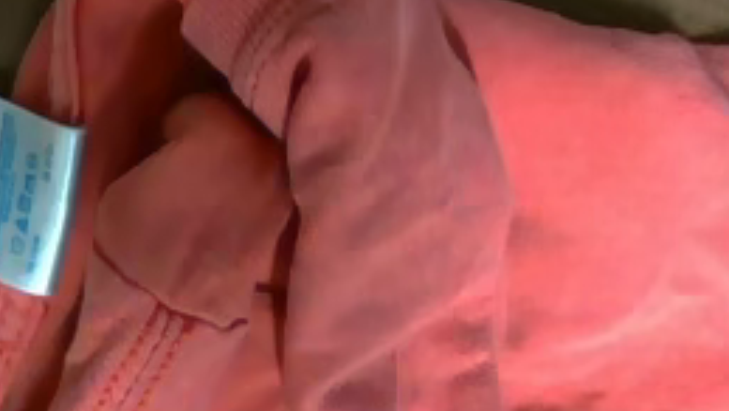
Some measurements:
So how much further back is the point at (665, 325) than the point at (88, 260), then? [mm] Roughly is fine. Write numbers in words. Sixty-eight millimetres
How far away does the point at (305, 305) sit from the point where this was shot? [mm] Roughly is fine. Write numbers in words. One hundred fifty-five millimetres
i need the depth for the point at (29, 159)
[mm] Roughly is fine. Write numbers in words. One hundred fifty-five millimetres
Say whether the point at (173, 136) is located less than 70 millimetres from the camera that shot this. No
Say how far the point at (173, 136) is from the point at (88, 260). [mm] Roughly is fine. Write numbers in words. Twenty-six millimetres
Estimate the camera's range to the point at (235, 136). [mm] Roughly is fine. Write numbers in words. One hundred fifty-seven millimetres
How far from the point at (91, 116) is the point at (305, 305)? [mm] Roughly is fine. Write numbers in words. Fifty millimetres
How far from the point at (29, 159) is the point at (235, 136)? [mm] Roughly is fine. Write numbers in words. Thirty-seven millimetres
